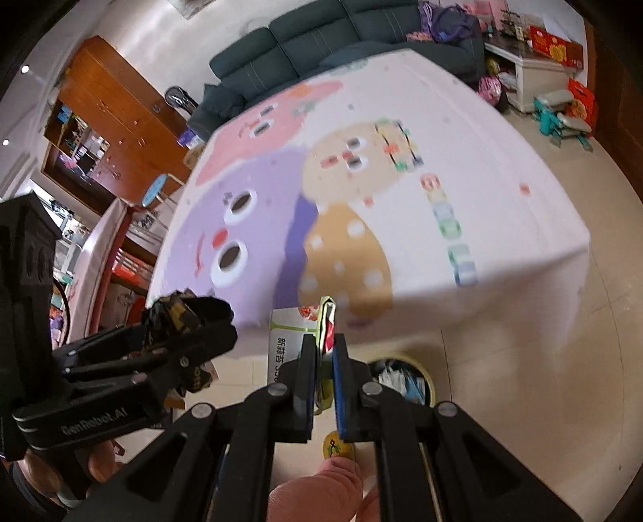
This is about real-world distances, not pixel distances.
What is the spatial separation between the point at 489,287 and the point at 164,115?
2.728 metres

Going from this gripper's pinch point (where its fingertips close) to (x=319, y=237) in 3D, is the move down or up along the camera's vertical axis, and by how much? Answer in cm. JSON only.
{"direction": "up", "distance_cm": 7.9}

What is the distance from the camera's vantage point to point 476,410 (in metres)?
0.587

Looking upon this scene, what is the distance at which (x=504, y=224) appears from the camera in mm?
175

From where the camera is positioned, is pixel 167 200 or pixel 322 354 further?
pixel 167 200

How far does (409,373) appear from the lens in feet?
2.051

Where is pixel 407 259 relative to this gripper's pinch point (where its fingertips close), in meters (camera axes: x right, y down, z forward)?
(0.073, -0.051, 0.076)

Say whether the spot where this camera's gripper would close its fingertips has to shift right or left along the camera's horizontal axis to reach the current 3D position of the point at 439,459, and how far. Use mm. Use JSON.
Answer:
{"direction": "right", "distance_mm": 33}

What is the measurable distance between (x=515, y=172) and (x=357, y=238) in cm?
19.6

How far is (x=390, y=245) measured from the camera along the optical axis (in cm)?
21.8

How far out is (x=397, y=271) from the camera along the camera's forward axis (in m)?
0.206

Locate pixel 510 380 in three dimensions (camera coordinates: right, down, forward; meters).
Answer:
(0.610, 0.336, 0.570)

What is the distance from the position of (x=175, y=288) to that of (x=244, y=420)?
362mm

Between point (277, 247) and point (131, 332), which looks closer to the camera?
point (131, 332)

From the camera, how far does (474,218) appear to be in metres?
0.191

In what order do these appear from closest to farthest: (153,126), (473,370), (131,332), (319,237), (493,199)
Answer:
1. (131,332)
2. (493,199)
3. (319,237)
4. (473,370)
5. (153,126)

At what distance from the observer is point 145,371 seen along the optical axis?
3.23 inches

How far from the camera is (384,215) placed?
235 millimetres

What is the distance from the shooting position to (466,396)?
0.622 metres

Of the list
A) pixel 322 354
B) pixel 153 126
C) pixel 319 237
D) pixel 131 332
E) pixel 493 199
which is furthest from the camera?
pixel 153 126

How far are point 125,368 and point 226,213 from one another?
0.331 meters

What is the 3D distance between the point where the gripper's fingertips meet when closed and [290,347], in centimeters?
2.7

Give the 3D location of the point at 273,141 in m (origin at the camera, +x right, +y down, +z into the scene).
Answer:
(-0.095, -0.260, 0.414)

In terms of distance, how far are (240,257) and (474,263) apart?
0.864 feet

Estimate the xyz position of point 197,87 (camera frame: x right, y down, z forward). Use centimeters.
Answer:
(-120.5, -182.4, 161.2)

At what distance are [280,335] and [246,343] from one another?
0.642 ft

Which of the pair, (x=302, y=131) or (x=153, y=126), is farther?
(x=153, y=126)
